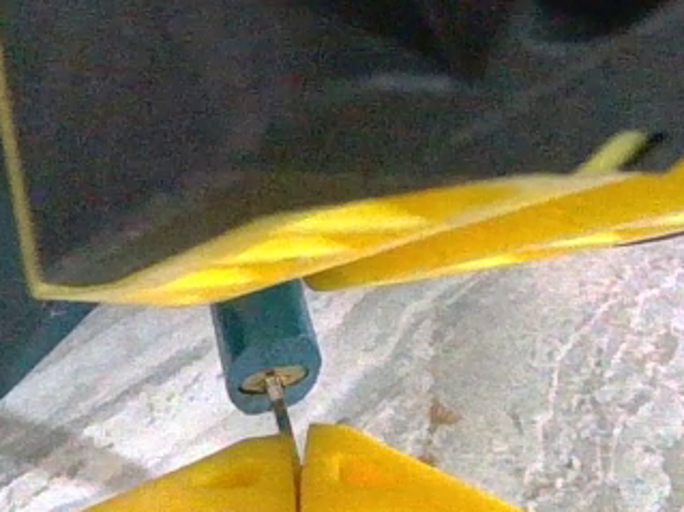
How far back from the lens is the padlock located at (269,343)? 4.0 inches from the camera.
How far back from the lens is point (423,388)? 5.4 inches from the camera.
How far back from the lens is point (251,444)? 3.4 inches from the camera.
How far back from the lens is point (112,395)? 5.5 inches from the camera.
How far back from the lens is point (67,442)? 5.4 inches from the camera.
